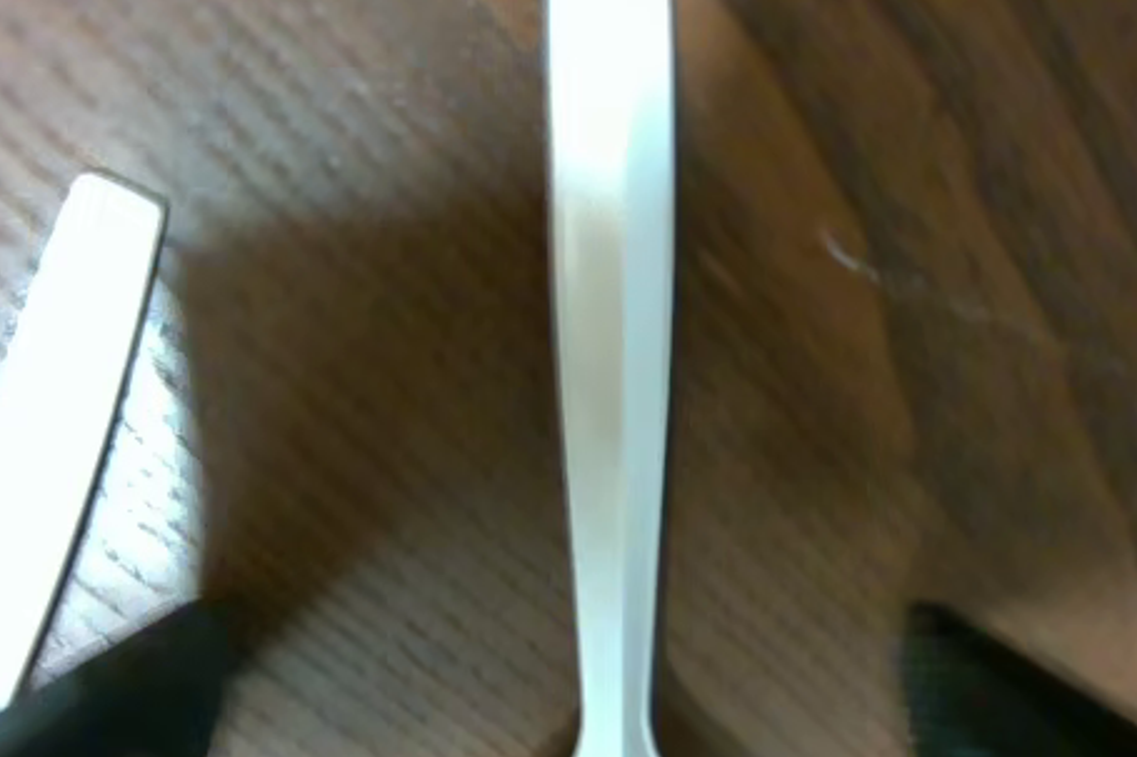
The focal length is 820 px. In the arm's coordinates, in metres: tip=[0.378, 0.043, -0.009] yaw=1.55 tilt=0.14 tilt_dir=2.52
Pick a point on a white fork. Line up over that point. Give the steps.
White fork: pixel (610, 61)
Where the gripper would land: (543, 629)
Error right in the image ~ 0.005 m
Error up in the image ~ 0.065 m
Image right, in the arm's axes = (cos(yaw), sin(yaw)) = (cos(1.55), sin(1.55)) = (0.021, 1.000)
Image up, in the arm's axes = (-sin(yaw), cos(yaw)) = (-1.000, 0.021)
Move = error right * image right + error up * image up = 0.005 * (0.021, 1.000) + 0.065 * (-1.000, 0.021) = (-0.065, 0.006) m
Target = tip + move = (0.378, 0.043) + (-0.065, 0.006) = (0.313, 0.049) m
Distance to move = sqrt((-0.065)**2 + 0.006**2) = 0.065 m
Lined up before moving (within 0.02 m)? 0.065 >= 0.02, so no
